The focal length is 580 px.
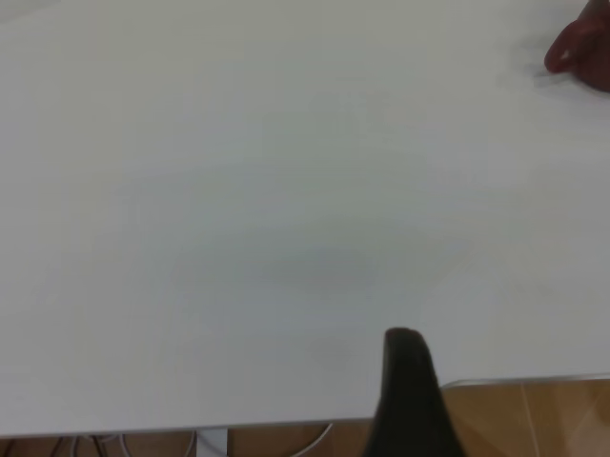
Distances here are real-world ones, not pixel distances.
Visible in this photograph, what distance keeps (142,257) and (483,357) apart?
0.930 ft

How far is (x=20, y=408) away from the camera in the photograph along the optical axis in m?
0.434

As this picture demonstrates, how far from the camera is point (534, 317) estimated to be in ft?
1.495

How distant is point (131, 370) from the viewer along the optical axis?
444 millimetres

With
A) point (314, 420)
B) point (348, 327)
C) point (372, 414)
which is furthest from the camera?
point (348, 327)

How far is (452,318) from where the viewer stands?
1.498 feet

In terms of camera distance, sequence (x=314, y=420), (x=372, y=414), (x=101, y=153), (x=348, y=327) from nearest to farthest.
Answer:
1. (x=372, y=414)
2. (x=314, y=420)
3. (x=348, y=327)
4. (x=101, y=153)

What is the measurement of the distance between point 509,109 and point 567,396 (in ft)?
3.477

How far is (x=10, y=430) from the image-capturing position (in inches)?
16.89

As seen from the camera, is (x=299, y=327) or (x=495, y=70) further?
(x=495, y=70)

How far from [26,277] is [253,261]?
18.5 cm

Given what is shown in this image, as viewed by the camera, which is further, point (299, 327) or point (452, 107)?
point (452, 107)

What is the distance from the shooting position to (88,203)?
1.678 ft

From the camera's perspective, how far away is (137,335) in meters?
0.456

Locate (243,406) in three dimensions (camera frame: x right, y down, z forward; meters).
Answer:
(-0.050, 0.126, 0.431)

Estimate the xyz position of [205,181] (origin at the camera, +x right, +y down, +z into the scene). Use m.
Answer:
(-0.094, -0.048, 0.519)

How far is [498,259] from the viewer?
478mm

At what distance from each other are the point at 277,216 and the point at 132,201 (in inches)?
5.03

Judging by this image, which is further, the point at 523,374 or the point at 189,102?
the point at 189,102

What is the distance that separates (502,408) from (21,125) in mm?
1204

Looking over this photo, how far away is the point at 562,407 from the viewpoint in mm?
1375

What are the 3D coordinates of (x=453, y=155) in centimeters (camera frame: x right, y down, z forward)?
(12.7, -7.2, 52.5)

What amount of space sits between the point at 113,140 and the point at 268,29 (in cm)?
19.4
